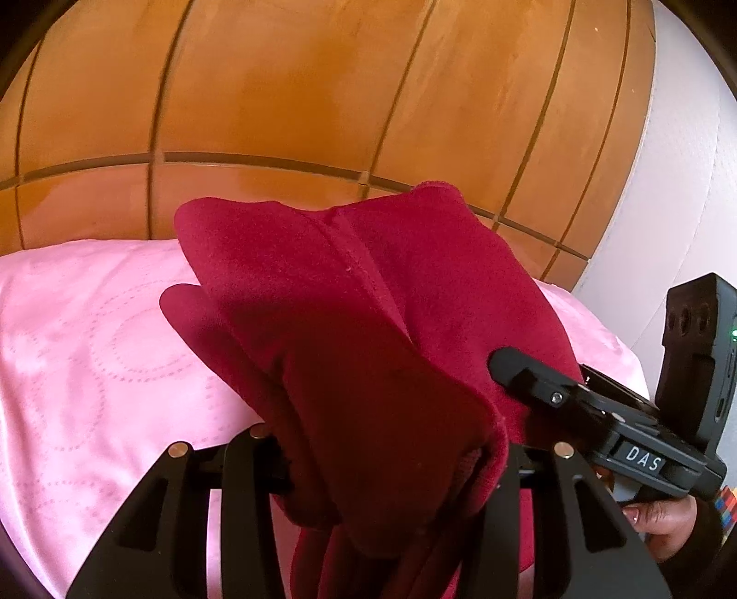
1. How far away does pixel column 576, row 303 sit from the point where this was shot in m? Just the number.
0.794
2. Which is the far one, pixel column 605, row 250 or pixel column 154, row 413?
pixel column 605, row 250
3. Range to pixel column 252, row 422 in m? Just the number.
0.202
